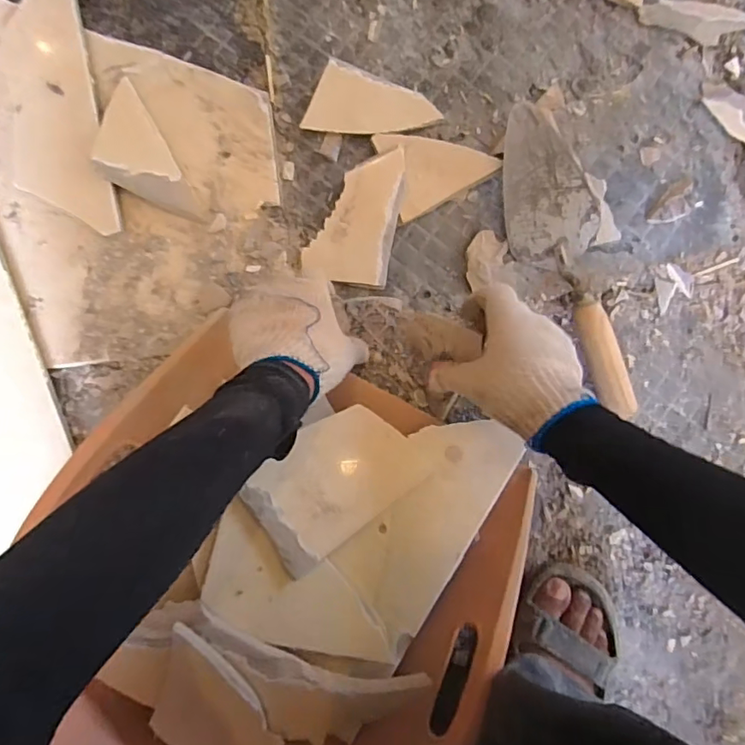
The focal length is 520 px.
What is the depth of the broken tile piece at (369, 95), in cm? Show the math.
Endpoints: (323, 69), (442, 118)
Physical span ~ 13.7 cm
Span in pixels = sqrt((442 - 323)**2 + (118 - 69)**2) = 129 px
Depth = focal length * physical span / span in pixels = 520 * 13.7 / 129 = 55.2 cm
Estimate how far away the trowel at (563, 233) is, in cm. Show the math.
Endpoints: (519, 103), (625, 418)
Physical span ~ 33.8 cm
Span in pixels = sqrt((625 - 519)**2 + (418 - 103)**2) = 332 px
Depth = focal length * physical span / span in pixels = 520 * 33.8 / 332 = 52.9 cm
